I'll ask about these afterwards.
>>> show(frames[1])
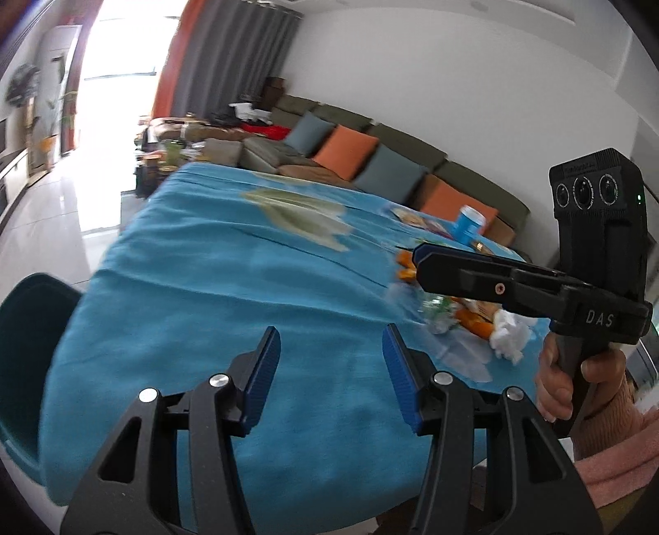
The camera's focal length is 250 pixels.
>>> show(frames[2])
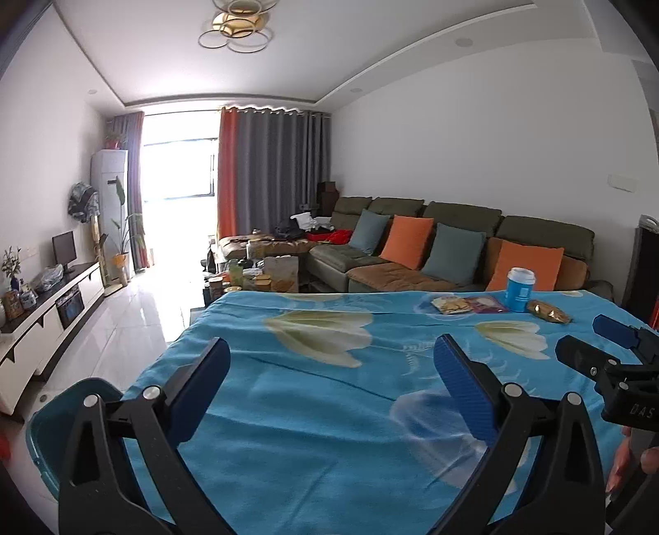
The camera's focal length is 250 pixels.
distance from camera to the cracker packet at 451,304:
399 millimetres
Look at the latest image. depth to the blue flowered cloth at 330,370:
253 millimetres
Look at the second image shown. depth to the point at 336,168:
3574 millimetres
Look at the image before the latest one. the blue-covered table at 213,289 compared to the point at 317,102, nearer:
The blue-covered table at 213,289
